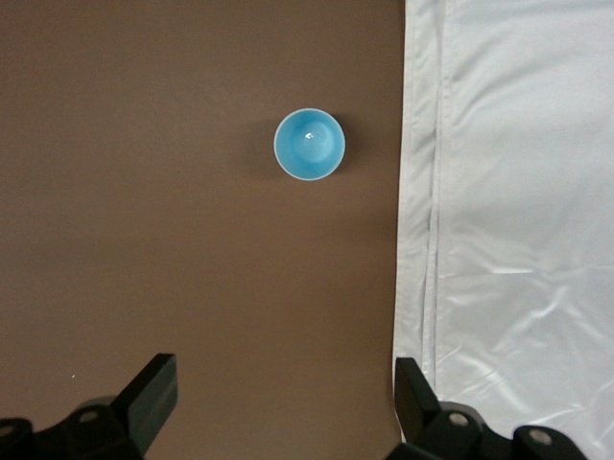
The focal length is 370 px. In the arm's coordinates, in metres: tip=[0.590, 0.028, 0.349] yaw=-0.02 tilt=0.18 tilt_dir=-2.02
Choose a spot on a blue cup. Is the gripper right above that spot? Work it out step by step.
Blue cup: pixel (310, 139)
Spot straight below the gripper: (321, 215)
Gap right in the image ≈ -0.012 m
Gap up in the image ≈ 0.102 m
Image right, in the arm's axes = (cos(yaw), sin(yaw)) = (cos(-0.02), sin(-0.02)) = (1.000, -0.020)
Image up, in the arm's axes = (-sin(yaw), cos(yaw)) = (0.020, 1.000)
Move = gap right × image right + gap up × image up = -0.012 × (1.000, -0.020) + 0.102 × (0.020, 1.000) = (-0.010, 0.102) m
Target = tip + move = (0.590, 0.028) + (-0.010, 0.102) = (0.580, 0.130) m
Distance to move = √((-0.010)² + 0.102²) = 0.102 m
Lined up (within 0.02 m)? 0.102 ≥ 0.02, so no
